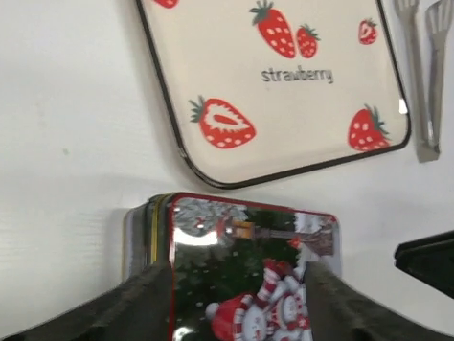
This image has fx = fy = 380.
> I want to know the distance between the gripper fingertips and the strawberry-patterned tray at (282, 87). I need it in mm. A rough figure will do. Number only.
286
